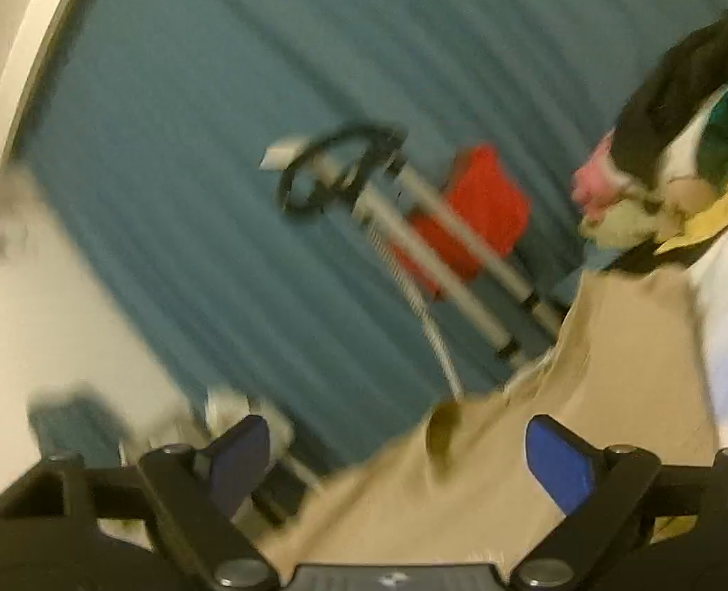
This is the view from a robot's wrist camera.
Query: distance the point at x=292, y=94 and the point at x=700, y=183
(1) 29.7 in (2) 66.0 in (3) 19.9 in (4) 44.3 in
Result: (4)
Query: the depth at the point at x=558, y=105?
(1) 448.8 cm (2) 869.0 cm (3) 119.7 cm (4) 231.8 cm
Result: (3)
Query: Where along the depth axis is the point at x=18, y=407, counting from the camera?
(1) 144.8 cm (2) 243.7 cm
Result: (1)
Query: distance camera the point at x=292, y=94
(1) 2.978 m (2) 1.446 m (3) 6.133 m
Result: (2)
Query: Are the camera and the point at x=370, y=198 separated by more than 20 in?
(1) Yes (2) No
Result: (1)
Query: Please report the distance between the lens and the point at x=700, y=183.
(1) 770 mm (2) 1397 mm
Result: (1)
